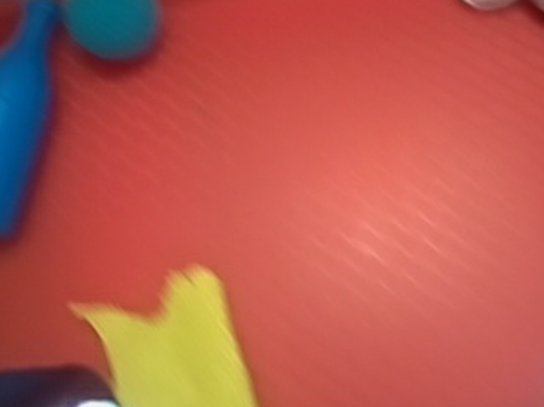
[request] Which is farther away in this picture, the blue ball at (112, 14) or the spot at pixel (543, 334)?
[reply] the blue ball at (112, 14)
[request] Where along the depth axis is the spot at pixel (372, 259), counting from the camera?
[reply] 25.4 centimetres
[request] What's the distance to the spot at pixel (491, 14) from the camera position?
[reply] 27.3 centimetres
